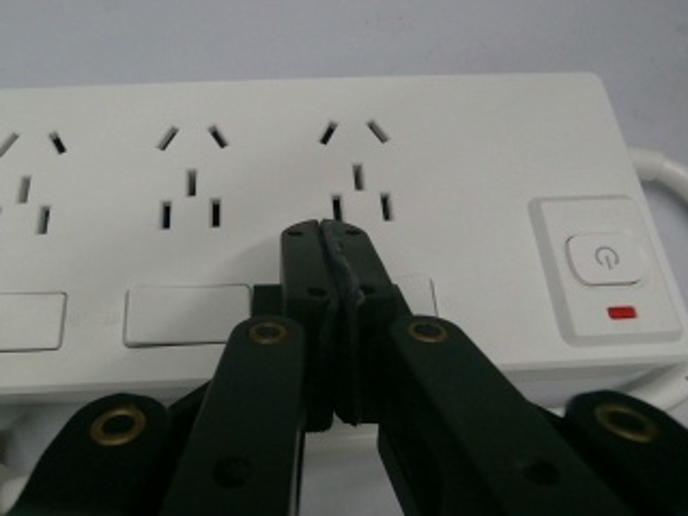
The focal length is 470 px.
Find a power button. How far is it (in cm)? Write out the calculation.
Pixel: (605, 263)
Edges: (570, 259), (639, 259)
Size in pixels = 639 - 570 = 69 px
Actual size ≈ 1.7 cm
Depth = focal length · actual size / size in pixels = 470 · 1.7 / 69 = 11.6 cm
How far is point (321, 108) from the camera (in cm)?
12.8
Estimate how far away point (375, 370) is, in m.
0.074
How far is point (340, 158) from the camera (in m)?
0.122
